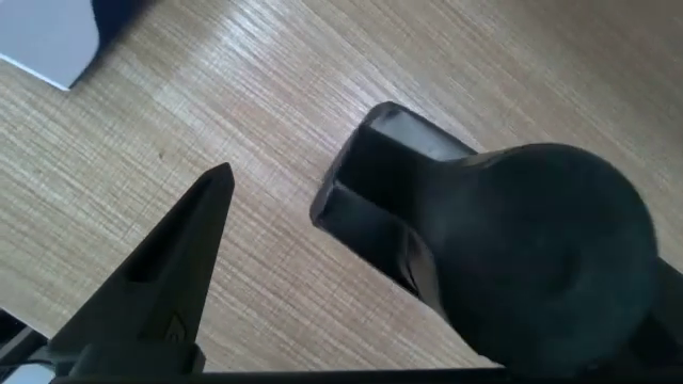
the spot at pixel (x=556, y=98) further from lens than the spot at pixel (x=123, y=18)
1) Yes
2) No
1
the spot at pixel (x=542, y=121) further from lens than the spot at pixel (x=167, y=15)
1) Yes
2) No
1
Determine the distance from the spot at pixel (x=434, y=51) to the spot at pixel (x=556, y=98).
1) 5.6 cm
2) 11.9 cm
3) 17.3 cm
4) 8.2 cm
4
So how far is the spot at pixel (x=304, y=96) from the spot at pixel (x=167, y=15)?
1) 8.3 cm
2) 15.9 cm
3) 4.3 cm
1
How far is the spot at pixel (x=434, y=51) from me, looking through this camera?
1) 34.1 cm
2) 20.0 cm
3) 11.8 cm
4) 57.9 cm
2
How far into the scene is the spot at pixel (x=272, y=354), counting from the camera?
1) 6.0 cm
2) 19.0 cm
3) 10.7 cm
2
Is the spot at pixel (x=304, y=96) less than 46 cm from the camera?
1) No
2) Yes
2
